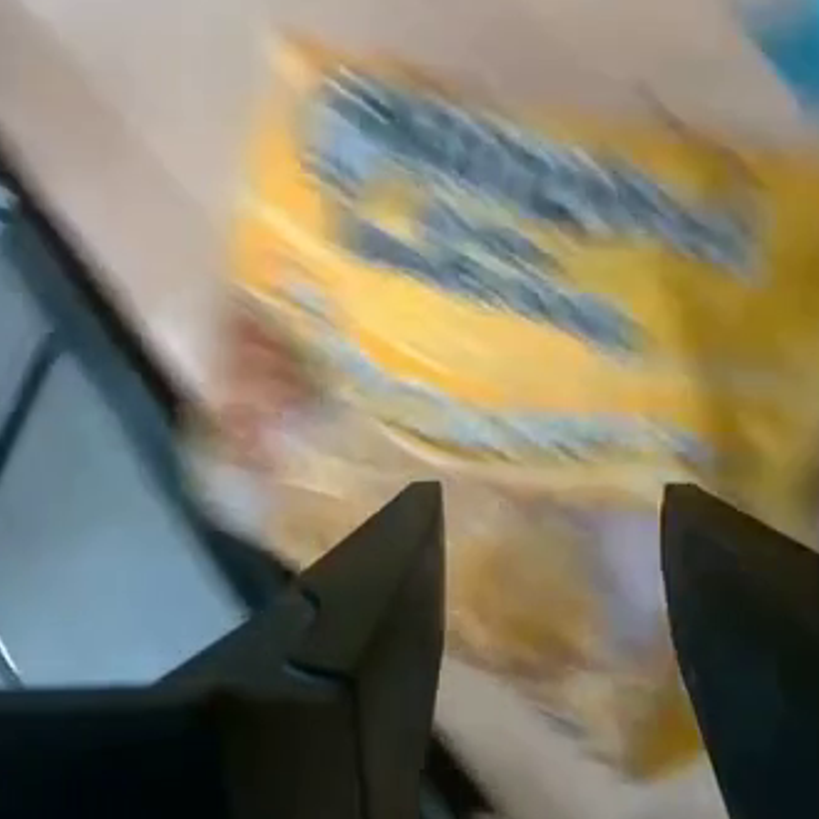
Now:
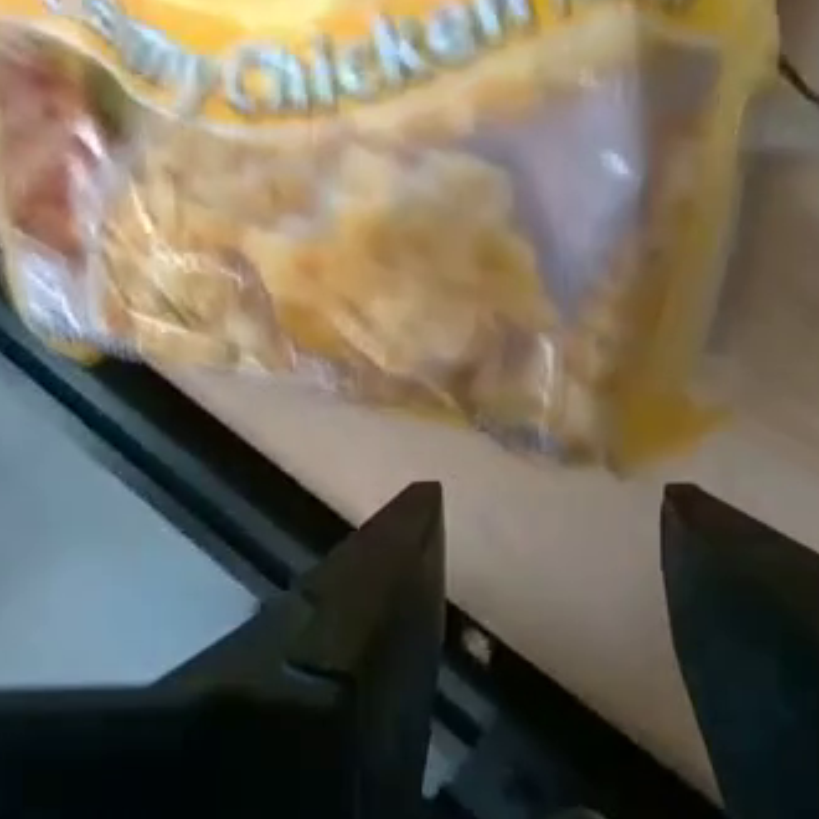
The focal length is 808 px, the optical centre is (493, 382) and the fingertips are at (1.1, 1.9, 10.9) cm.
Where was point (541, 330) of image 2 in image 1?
[597, 667]
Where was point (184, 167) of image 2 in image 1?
[361, 452]
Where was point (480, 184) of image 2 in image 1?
[573, 545]
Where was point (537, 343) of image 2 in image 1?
[593, 674]
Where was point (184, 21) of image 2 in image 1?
[384, 350]
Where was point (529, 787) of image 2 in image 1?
out of view
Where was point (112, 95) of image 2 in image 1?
[315, 371]
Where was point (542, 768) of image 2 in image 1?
out of view
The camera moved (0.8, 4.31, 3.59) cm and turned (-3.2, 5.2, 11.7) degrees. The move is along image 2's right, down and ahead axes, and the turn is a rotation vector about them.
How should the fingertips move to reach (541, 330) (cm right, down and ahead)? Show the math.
Match in image 1: (597, 667)
Lens distortion: small
With the camera's turn undone = (597, 667) rotated by (3.2, -5.2, -11.7) degrees = (572, 596)
Disparity in y = 596 − 330 = 266 px
Pixels from centre = 596 − 382 = 214 px
Depth = (focal length × move down − pixels from centre × move ahead) ÷ disparity = (808 × 4.31 − 214 × 3.59) ÷ 266 = (3482.48 − 768.26) ÷ 266 = 2714.22 ÷ 266 = 10.2 cm
Right of the camera = (x − centre x) × depth ÷ focal length = (541 − 493) × 10.2 ÷ 808 = 0.6 cm
Down from the camera = (y − centre y) × depth ÷ focal length = (330 − 382) × 10.2 ÷ 808 = -0.7 cm
Offset = (right, down, depth) − fingertips = (0.6, -0.7, 10.2) − (1.1, 1.9, 10.9) = (-0.5, -2.6, -0.7) cm
Is that point where the fingertips would close? no
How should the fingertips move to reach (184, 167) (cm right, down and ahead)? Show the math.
Match in image 1: (361, 452)
Lens distortion: small
With the camera's turn undone = (361, 452) rotated by (3.2, -5.2, -11.7) degrees = (298, 441)
Disparity in y = 441 − 167 = 274 px
Pixels from centre = 441 − 382 = 59 px
Depth = (focal length × move down − pixels from centre × move ahead) ÷ disparity = (808 × 4.31 − 59 × 3.59) ÷ 274 = (3482.48 − 211.81) ÷ 274 = 3270.67 ÷ 274 = 11.9 cm
Right of the camera = (x − centre x) × depth ÷ focal length = (184 − 493) × 11.9 ÷ 808 = -4.6 cm
Down from the camera = (y − centre y) × depth ÷ focal length = (167 − 382) × 11.9 ÷ 808 = -3.2 cm
Offset = (right, down, depth) − fingertips = (-4.6, -3.2, 11.9) − (1.1, 1.9, 10.9) = (-5.7, -5.1, 1.0) cm
Is that point where the fingertips would close? no
